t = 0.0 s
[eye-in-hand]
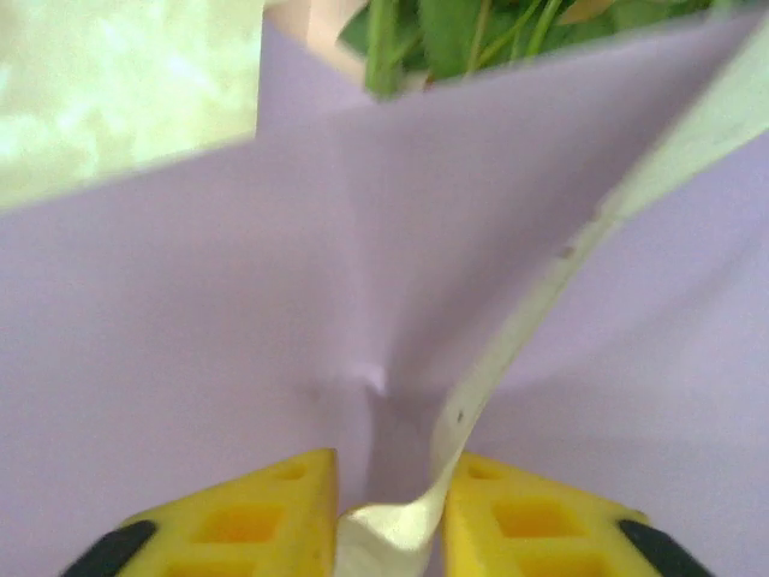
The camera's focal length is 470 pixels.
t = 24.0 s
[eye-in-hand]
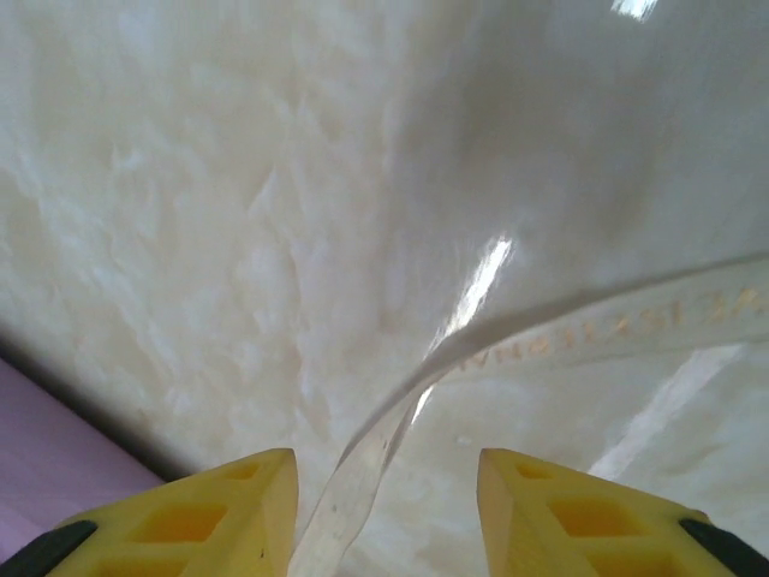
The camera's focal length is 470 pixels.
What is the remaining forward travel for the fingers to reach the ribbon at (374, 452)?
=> 92 millimetres
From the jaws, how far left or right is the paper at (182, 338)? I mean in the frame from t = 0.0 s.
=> left by 71 millimetres
